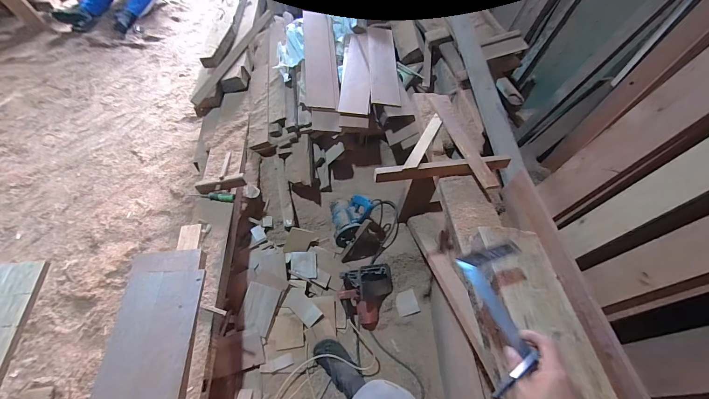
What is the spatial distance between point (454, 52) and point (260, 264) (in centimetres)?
128.2

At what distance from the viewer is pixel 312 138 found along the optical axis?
142.0 centimetres

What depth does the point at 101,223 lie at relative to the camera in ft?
4.682

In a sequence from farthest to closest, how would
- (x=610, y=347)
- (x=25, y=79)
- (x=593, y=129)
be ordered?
1. (x=25, y=79)
2. (x=593, y=129)
3. (x=610, y=347)

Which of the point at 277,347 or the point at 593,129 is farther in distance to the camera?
the point at 277,347

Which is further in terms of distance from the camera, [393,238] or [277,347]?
[393,238]

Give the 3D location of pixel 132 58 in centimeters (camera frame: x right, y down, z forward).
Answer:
(-142.1, -90.5, 196.5)

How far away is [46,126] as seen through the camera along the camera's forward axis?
1.618 meters

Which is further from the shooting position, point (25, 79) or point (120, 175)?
point (25, 79)

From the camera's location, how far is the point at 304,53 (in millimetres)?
1429

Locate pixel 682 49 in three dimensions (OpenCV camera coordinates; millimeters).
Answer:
(848, -388, 794)

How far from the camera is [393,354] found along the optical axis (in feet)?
4.137

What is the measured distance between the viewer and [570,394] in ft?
1.260

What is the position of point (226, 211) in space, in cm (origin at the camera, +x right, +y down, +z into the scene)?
(-49.0, 4.7, 117.6)

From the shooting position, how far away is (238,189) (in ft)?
4.094

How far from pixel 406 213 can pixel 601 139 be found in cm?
72.9

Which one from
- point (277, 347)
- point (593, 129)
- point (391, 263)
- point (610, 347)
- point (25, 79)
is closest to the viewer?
point (610, 347)

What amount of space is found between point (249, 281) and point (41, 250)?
937 mm

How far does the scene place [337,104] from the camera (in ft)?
4.418

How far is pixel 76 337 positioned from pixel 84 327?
38 mm

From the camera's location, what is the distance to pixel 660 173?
2.473 ft

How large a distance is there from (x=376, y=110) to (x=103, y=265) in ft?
4.486

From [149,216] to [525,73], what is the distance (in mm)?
1900
